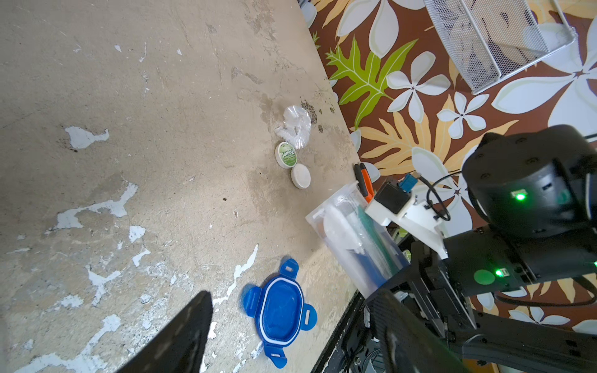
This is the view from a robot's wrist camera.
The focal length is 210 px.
Input: Where's the blue lid located at x=278, y=308 relative to you, gripper frame, all three ways?
a) 2.6 cm left, 19.5 cm up and 12.9 cm forward
b) 2.6 cm left, 19.5 cm down and 12.9 cm forward
c) 2.6 cm right, 19.5 cm down and 12.9 cm forward
d) 2.6 cm right, 19.5 cm up and 12.9 cm forward
Output: b
